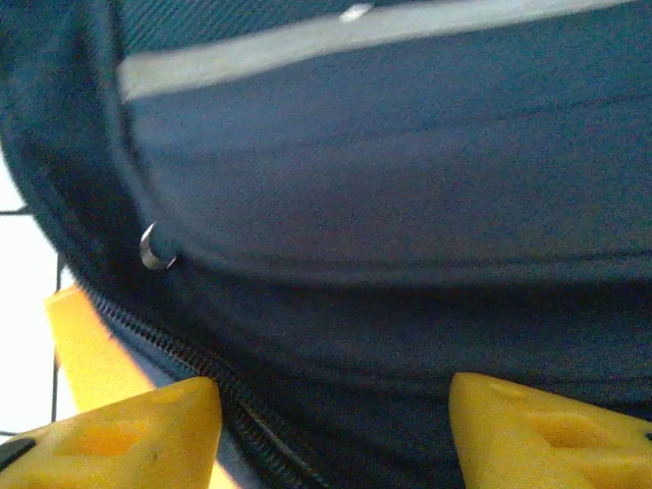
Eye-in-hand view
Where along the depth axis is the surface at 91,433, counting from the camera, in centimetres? Roughly 6.9 centimetres from the viewpoint.
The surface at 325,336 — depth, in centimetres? That's 10.6 centimetres.
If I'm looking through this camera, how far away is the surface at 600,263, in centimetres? Approximately 9.1 centimetres.
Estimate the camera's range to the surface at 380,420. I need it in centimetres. Around 10.2 centimetres.
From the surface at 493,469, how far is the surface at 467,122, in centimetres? Looks like 7.8 centimetres.
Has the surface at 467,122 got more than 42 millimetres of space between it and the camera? Yes.
